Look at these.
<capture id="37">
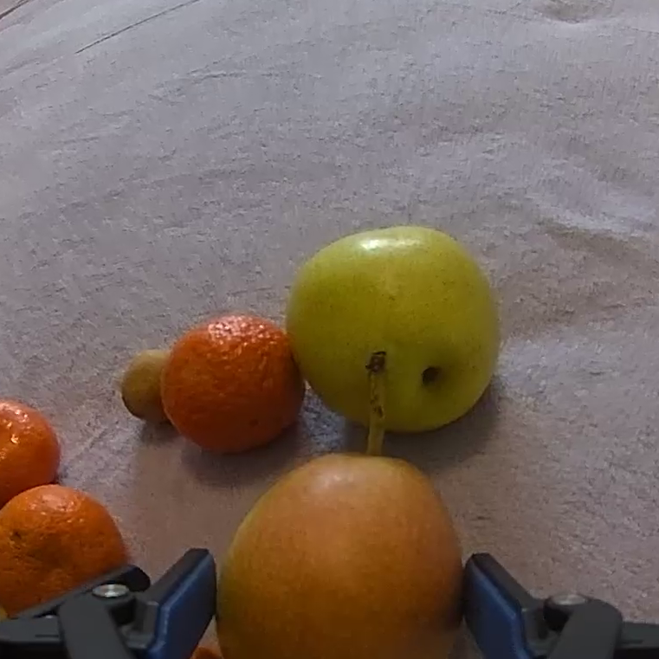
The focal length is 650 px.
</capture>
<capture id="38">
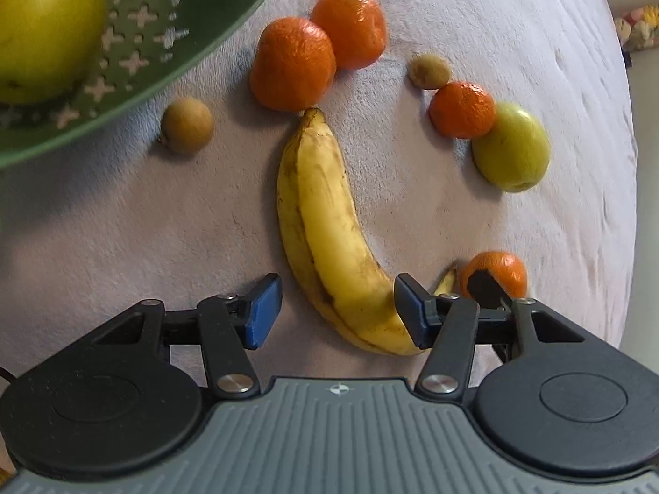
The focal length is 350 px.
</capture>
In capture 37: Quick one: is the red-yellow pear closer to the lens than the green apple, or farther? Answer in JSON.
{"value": "closer"}

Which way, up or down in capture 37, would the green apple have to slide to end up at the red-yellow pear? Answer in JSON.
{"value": "down"}

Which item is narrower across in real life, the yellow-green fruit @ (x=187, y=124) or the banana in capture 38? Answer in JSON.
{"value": "yellow-green fruit"}

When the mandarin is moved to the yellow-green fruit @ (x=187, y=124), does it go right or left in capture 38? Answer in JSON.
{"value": "left"}

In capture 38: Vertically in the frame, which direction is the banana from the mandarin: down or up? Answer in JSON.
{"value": "down"}

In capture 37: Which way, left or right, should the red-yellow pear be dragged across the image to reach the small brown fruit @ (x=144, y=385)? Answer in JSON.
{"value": "left"}

